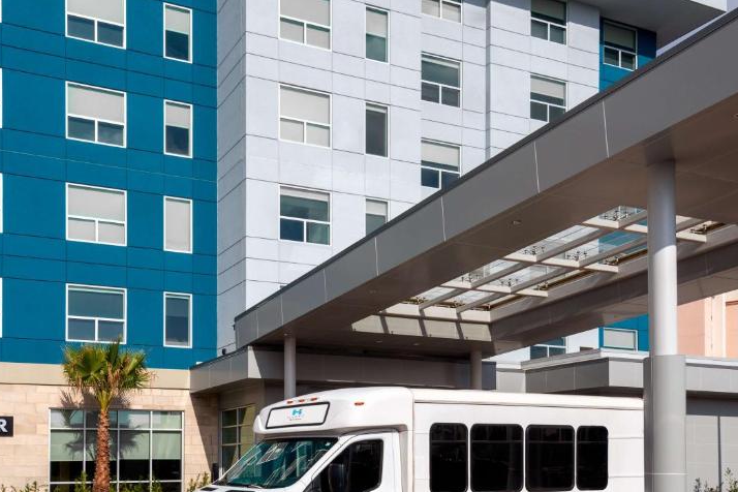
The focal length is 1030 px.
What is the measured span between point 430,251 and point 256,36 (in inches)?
540

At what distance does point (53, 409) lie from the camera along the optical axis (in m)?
26.6

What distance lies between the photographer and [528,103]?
1371 inches

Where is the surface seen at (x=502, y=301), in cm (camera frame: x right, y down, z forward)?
(304, 126, 2328)

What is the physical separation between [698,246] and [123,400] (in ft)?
52.1

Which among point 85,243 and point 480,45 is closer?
point 85,243

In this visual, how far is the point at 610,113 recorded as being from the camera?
516 inches

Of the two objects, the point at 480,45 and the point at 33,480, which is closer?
the point at 33,480

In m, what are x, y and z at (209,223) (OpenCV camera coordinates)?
(-4.58, -0.64, 29.54)

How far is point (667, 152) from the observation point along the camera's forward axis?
1290 centimetres

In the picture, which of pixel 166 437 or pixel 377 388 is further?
pixel 166 437

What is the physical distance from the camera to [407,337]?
23979mm

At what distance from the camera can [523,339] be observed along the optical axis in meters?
24.7

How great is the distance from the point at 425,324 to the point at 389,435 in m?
9.99

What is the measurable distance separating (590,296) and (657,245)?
8082 millimetres

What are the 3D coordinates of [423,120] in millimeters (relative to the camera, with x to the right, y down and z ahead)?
(1737, -4017, 32847)

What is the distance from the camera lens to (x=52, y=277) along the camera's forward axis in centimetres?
2723

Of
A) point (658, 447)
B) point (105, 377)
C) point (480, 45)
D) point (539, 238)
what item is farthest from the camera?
point (480, 45)

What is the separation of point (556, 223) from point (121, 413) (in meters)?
15.8

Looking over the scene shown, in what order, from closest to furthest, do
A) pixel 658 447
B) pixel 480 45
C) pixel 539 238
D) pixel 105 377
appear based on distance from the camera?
pixel 658 447
pixel 539 238
pixel 105 377
pixel 480 45

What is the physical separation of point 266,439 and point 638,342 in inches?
955

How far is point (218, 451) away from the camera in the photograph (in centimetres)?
2835

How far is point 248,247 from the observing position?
27.6m
